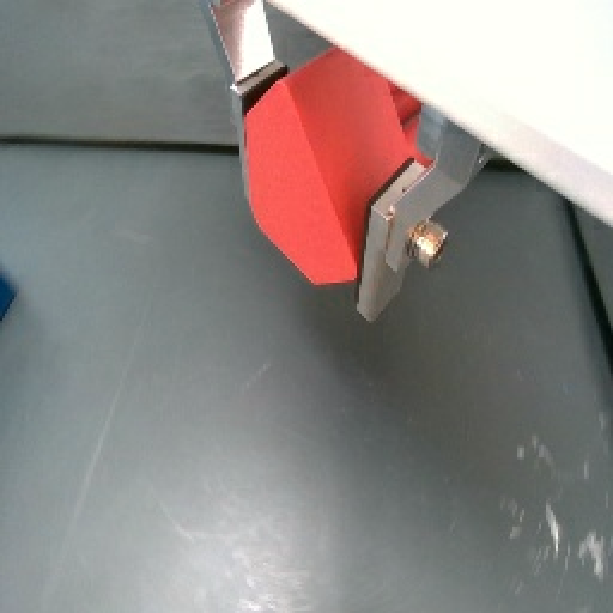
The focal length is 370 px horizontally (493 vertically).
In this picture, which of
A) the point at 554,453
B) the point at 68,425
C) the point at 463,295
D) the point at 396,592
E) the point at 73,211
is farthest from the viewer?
the point at 73,211

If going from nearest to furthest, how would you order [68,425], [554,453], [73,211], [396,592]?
[396,592], [554,453], [68,425], [73,211]

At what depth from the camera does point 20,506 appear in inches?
6.79

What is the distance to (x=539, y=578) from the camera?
14.7 centimetres

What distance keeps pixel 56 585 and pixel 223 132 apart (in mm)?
225

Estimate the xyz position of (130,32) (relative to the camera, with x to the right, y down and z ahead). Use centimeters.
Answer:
(-12.5, -15.3, 27.4)

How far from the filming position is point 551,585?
0.479ft

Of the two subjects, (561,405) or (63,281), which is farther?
(63,281)

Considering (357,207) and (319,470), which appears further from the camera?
(319,470)

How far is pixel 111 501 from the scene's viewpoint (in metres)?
0.171

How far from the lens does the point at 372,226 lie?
110 mm

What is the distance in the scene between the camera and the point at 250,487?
170mm

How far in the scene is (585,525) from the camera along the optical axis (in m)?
0.155

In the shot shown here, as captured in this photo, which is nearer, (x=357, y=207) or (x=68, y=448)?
(x=357, y=207)

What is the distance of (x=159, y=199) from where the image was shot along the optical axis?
0.872ft

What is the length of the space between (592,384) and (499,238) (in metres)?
0.079

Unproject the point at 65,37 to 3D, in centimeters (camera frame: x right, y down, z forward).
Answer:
(-17.8, -15.4, 28.2)

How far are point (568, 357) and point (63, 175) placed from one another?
13.68 inches

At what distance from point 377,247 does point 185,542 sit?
0.126 metres

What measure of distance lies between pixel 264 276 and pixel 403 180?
5.06 inches

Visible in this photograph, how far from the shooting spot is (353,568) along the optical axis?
0.153 meters

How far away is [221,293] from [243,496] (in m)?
0.092

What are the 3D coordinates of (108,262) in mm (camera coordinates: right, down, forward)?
(-123, -22, 241)
